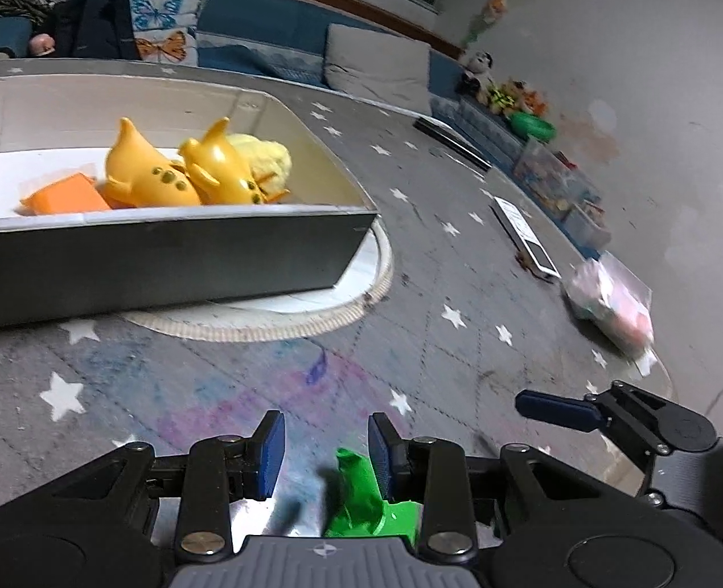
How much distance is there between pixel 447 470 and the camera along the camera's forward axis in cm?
8.5

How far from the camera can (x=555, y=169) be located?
1.913 meters

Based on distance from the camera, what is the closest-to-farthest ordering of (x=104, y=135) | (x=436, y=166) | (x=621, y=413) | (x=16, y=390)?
1. (x=16, y=390)
2. (x=621, y=413)
3. (x=104, y=135)
4. (x=436, y=166)

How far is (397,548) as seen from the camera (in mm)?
59

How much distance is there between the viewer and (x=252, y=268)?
24.7 centimetres

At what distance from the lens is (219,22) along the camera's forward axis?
4.974ft

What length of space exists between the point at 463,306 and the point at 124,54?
4.376 ft

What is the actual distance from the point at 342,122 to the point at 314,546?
60.8 cm

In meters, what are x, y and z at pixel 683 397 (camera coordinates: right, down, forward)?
(1.639, 0.480, 1.630)

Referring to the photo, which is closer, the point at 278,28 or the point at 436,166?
the point at 436,166

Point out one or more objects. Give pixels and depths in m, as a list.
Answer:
- bench (276, 18): 1.653 m
- pale yellow fluffy toy (267, 161): 0.283 m
- orange block (65, 195): 0.215 m

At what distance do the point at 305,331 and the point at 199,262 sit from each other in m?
0.084

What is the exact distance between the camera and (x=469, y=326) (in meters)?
0.359

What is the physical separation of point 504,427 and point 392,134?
504mm

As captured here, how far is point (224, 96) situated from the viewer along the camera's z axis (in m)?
0.338

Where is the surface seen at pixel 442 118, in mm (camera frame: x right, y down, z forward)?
(482, -1026, 2301)

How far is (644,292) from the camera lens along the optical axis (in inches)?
18.30

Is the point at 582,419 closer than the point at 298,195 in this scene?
Yes
